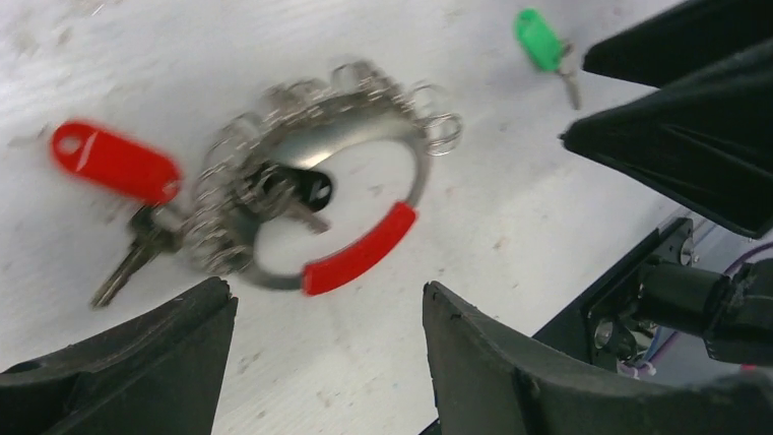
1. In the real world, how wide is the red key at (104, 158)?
around 0.020 m
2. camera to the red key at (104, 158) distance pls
around 0.168 m
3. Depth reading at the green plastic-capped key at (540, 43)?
around 0.287 m
